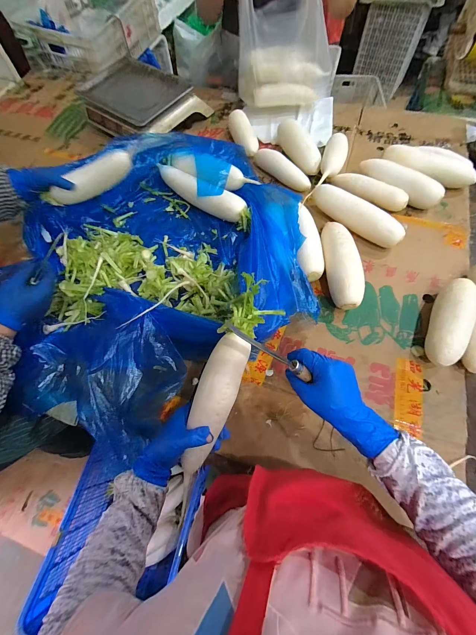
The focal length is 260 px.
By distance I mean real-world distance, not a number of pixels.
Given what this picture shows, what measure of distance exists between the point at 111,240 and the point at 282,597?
0.739 m

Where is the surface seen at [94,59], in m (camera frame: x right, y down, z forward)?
(-0.589, -1.057, 1.071)

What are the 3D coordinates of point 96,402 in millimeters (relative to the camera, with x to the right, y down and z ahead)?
(-254, 153, 470)

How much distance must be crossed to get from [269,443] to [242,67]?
1082mm

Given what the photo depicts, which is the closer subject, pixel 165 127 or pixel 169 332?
pixel 169 332

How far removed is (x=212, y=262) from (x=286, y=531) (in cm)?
54.4

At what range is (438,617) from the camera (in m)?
0.173

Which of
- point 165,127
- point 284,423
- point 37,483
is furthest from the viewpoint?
point 37,483

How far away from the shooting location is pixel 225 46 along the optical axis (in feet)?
3.054

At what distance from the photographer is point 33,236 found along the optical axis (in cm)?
65.1

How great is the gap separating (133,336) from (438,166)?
2.793 ft

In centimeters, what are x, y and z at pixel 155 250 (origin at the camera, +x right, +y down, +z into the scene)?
(-21.2, -17.0, 67.1)

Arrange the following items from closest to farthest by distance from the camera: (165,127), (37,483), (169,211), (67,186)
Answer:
(67,186), (169,211), (165,127), (37,483)

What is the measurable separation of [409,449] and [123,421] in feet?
1.524

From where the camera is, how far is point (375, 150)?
2.664 feet

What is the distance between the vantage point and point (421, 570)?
0.220 meters

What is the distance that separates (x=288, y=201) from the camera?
2.052 feet

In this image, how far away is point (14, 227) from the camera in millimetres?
725

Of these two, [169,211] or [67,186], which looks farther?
[169,211]

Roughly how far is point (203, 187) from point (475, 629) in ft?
2.536

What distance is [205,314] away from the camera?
569 mm

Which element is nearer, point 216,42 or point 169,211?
point 169,211

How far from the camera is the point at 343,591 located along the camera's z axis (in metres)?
0.203
